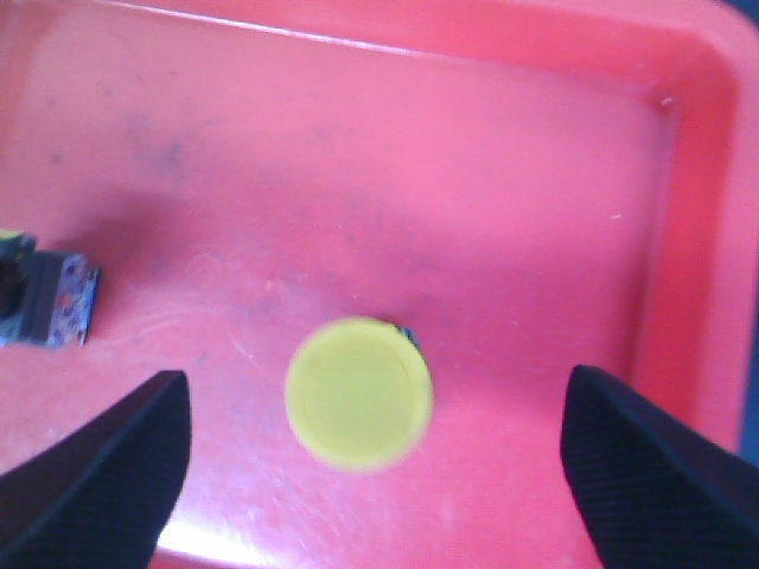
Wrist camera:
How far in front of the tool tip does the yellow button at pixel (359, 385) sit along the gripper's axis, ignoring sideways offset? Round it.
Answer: 3 centimeters
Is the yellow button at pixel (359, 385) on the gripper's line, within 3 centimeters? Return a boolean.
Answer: True
